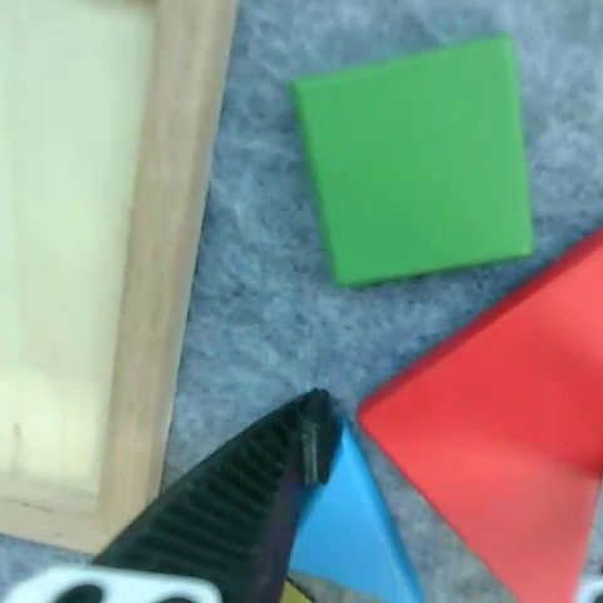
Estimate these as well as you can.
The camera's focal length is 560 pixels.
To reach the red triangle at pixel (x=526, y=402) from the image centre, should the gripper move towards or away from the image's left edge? away from
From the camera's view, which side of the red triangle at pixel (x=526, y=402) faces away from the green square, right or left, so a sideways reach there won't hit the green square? right
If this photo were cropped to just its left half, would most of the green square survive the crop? no
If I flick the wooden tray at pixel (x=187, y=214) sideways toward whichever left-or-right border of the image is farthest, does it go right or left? right
